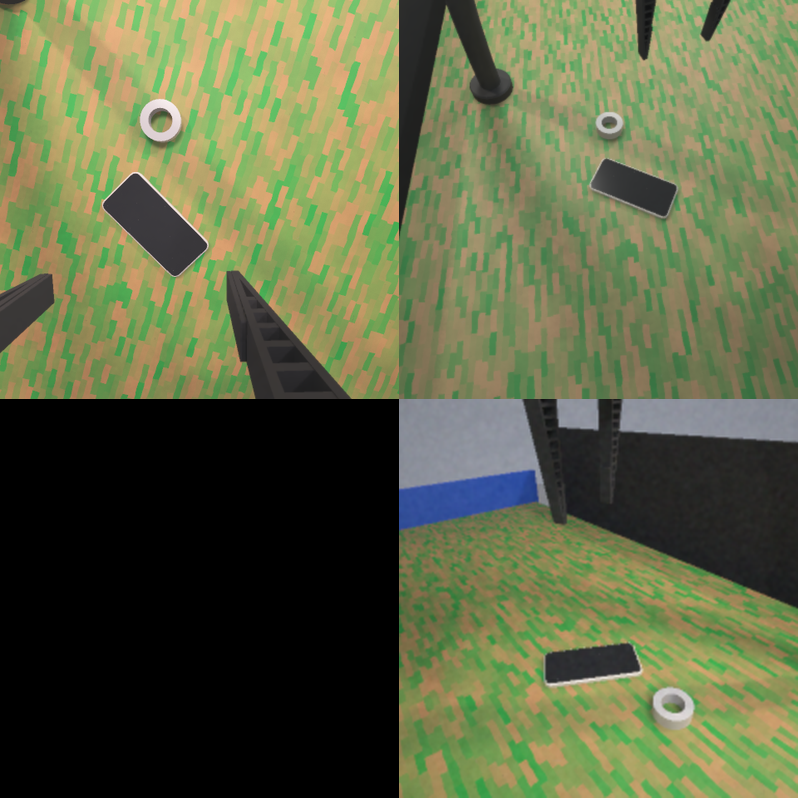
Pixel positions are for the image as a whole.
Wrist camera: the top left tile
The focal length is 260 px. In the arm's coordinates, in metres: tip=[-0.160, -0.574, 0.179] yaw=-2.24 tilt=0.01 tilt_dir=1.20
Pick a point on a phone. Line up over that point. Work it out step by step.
Phone: at (155, 224)
Where the gripper would land: (181, 203)
Offset right in the picture ≈ -0.037 m
Offset up in the picture ≈ -0.029 m
Picture right, in the arm's axes = (cos(yaw), sin(yaw)) = (cos(-2.24), sin(-2.24)) = (-0.620, -0.784)
Picture up, in the arm's axes = (-sin(yaw), cos(yaw)) = (0.784, -0.620)
Move = offset right · picture right + offset up · picture up = -0.037 · (-0.620, -0.784) + (-0.029) · (0.784, -0.620) = (0.000, 0.047) m
Target = tip + move = (-0.160, -0.574) + (0.000, 0.047) = (-0.160, -0.527) m
Distance to move = √(0.000² + 0.047²) = 0.047 m
Lined up before the move (within 0.02 m)? 0.047 ≥ 0.02, so no
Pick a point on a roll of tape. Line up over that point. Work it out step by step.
Roll of tape: at (155, 109)
Where the gripper would land: (181, 203)
Offset right in the picture ≈ -0.033 m
Offset up in the picture ≈ 0.128 m
Picture right, in the arm's axes = (cos(yaw), sin(yaw)) = (cos(-2.24), sin(-2.24)) = (-0.620, -0.784)
Picture up, in the arm's axes = (-sin(yaw), cos(yaw)) = (0.784, -0.620)
Move = offset right · picture right + offset up · picture up = -0.033 · (-0.620, -0.784) + 0.128 · (0.784, -0.620) = (0.121, -0.053) m
Target = tip + move = (-0.160, -0.574) + (0.121, -0.053) = (-0.039, -0.627) m
Distance to move = √(0.121² + (-0.053)²) = 0.132 m
Lined up before the move (within 0.02 m)? 0.132 ≥ 0.02, so no
